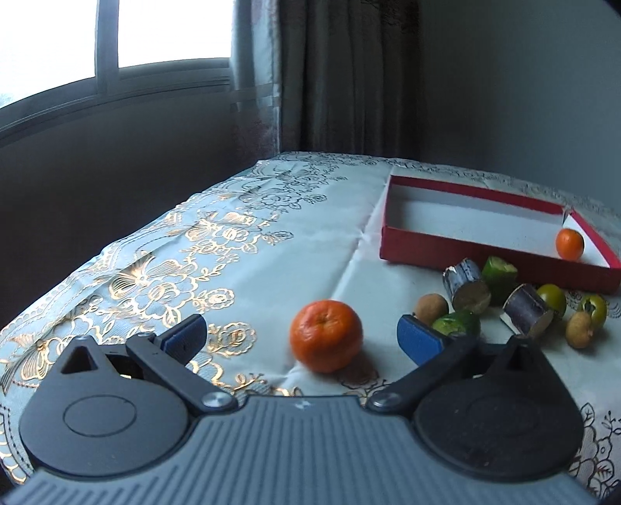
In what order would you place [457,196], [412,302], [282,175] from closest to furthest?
[412,302]
[457,196]
[282,175]

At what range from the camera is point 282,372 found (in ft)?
0.534

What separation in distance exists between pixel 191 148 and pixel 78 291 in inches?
25.03

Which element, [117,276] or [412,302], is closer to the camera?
[412,302]

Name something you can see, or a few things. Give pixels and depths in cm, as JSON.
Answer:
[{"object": "box", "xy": [458, 190], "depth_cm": 37.7}, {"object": "tangerine", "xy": [326, 336], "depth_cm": 15.5}]

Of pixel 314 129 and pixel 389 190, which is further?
pixel 314 129

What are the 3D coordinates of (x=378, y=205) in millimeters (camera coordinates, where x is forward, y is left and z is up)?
(390, -106, 56)

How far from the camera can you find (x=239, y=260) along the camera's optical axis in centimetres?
27.9

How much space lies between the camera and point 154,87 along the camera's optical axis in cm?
62.8

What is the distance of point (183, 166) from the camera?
76.7cm

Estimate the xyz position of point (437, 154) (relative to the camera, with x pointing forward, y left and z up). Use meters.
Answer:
(1.227, -0.643, 0.440)

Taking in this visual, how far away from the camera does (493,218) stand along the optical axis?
0.346m

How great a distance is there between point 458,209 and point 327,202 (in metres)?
0.192

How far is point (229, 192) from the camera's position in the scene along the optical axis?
17.97 inches

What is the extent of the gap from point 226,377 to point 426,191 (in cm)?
36.3

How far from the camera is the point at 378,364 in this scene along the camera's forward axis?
0.166m

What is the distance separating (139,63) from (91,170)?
0.321m

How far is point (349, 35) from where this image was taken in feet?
2.475
